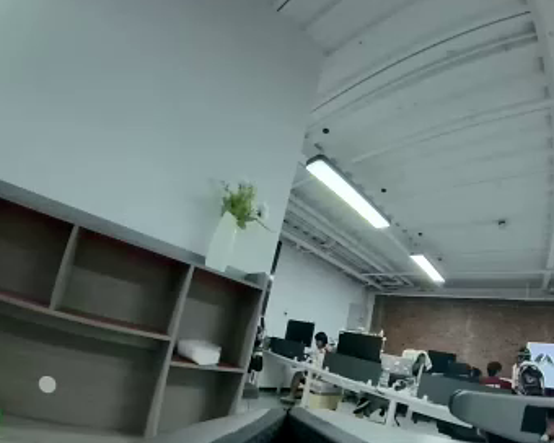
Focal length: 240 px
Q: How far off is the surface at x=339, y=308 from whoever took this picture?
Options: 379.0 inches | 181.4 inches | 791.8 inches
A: 181.4 inches
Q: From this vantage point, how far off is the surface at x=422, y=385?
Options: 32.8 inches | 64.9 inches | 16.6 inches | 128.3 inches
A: 64.9 inches
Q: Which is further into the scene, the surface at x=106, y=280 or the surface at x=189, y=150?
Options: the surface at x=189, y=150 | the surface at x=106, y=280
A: the surface at x=189, y=150
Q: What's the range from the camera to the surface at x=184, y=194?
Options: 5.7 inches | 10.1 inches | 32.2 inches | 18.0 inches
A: 32.2 inches
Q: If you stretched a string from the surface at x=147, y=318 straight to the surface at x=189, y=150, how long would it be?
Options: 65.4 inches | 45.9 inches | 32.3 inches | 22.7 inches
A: 22.7 inches
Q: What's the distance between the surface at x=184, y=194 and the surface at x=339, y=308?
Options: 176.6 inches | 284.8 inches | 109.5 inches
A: 176.6 inches
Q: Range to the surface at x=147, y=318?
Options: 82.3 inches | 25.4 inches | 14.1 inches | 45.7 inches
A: 25.4 inches
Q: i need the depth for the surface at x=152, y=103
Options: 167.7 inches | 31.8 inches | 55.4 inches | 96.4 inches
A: 31.8 inches
